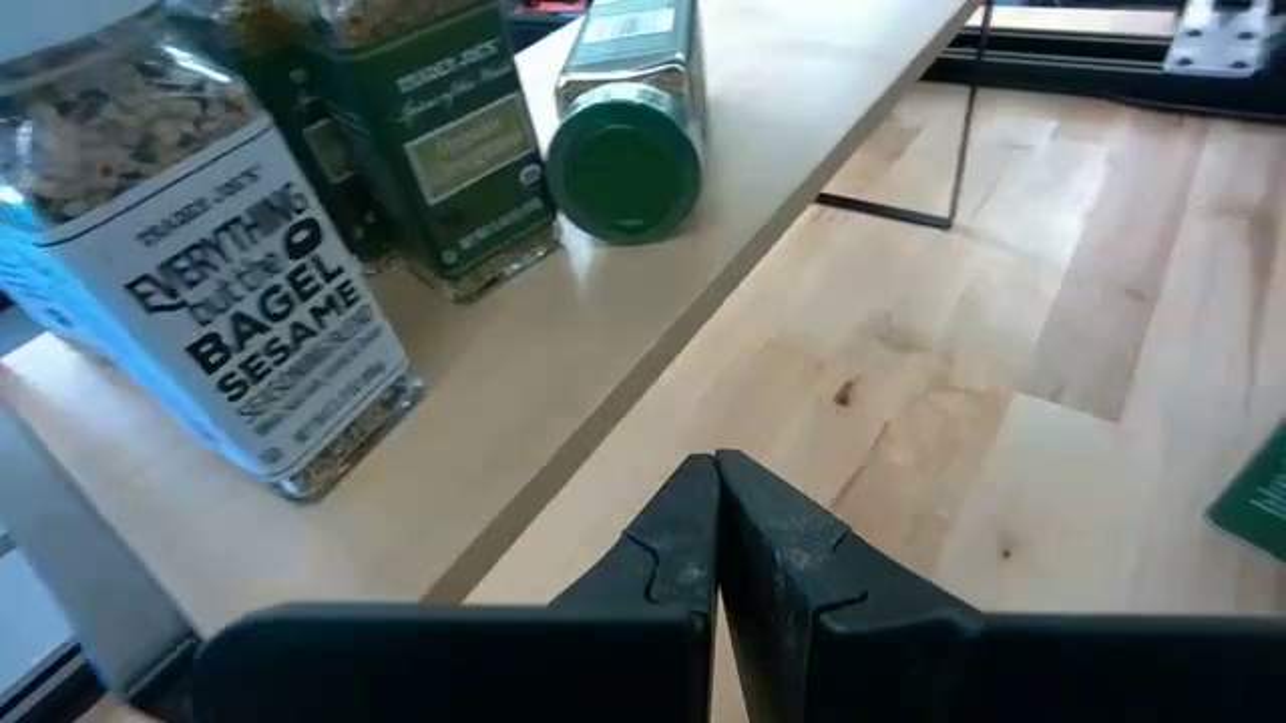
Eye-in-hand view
**Question:** From the camera's perspective, is 'to the right of the green-lidded jar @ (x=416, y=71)' a wrong description of where the green lid is?
(a) no
(b) yes
**Answer:** a

**Question:** A person facing the same way as the camera: which side of the green lid is the green-lidded jar on for them, left or right?
(a) left
(b) right
**Answer:** a

